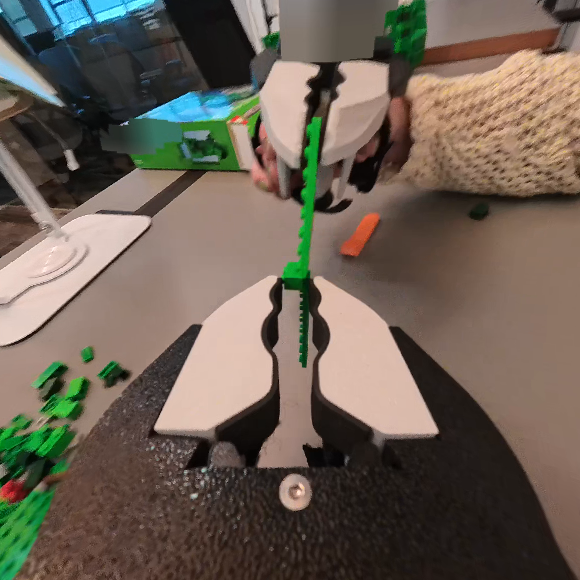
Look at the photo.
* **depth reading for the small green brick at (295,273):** 14.1 cm
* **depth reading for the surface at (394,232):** 28.5 cm
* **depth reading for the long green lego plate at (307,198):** 12.5 cm
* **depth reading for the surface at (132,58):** 312.2 cm
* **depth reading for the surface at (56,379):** 22.4 cm
